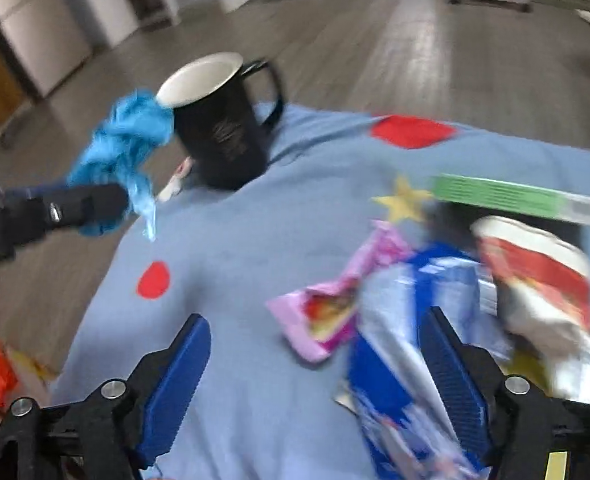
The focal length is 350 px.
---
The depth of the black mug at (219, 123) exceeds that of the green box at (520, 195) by 9 centimeters.
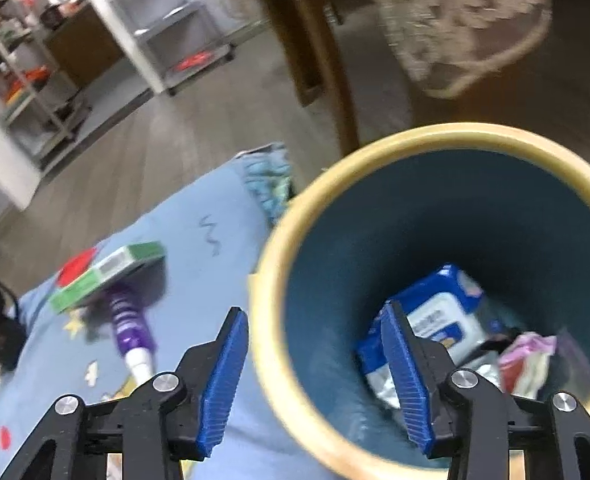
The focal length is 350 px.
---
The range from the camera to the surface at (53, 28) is 235 centimeters.
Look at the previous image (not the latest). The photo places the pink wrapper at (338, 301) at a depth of 23 centimeters.
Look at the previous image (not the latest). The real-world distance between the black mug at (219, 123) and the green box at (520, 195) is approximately 24 centimeters.
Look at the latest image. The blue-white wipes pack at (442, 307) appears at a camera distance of 31 centimeters.
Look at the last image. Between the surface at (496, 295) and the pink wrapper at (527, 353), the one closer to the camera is the pink wrapper at (527, 353).
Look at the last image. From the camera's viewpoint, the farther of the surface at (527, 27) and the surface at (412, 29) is the surface at (412, 29).
